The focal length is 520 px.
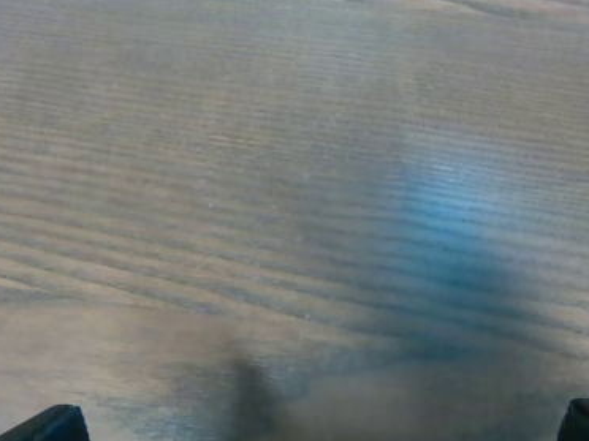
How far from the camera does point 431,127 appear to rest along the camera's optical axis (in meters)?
0.231

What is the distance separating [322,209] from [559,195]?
100 millimetres

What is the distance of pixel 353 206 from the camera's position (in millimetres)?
211

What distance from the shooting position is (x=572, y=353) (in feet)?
0.582

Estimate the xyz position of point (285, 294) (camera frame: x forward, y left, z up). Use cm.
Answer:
(19.3, 0.3, -2.8)

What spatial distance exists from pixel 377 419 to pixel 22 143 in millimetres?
191

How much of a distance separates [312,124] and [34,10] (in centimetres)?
16.5

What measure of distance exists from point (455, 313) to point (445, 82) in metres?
0.116

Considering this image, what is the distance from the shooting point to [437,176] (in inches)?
8.57

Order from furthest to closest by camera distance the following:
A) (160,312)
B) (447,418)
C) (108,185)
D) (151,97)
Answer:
(151,97) > (108,185) > (160,312) > (447,418)

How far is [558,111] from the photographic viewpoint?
233 millimetres

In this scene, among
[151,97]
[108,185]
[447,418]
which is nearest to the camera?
[447,418]

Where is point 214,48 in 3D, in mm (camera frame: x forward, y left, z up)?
(260, 39, 85)

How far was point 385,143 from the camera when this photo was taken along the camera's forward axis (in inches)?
8.94

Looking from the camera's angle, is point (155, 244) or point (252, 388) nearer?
point (252, 388)

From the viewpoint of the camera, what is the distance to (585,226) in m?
0.203

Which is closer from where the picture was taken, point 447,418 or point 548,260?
point 447,418

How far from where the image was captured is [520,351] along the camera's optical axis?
0.178 meters

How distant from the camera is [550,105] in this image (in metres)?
0.236

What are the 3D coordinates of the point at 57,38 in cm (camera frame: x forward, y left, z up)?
(26.7, 11.9, 9.1)

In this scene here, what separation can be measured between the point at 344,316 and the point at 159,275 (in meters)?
0.072

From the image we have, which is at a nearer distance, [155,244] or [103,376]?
[103,376]

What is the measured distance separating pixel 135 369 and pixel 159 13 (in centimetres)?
18.5
